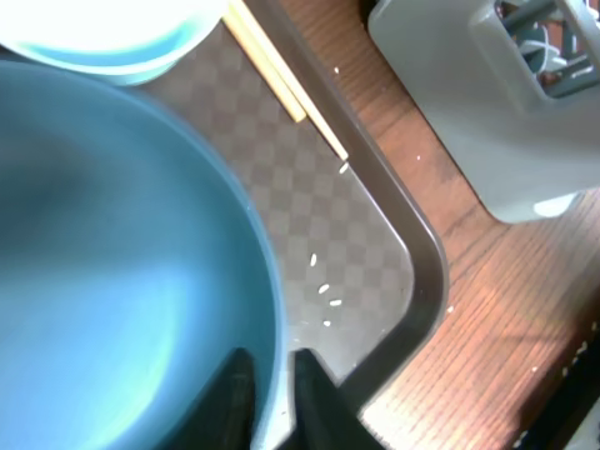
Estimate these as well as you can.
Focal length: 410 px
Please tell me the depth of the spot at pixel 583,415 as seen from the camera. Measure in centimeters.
27cm
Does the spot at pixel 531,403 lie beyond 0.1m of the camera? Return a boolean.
true
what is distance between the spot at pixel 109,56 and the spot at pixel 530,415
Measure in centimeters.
34cm
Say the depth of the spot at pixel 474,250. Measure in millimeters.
279mm
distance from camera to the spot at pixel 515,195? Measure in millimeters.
260mm
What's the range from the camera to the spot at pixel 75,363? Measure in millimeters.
170mm
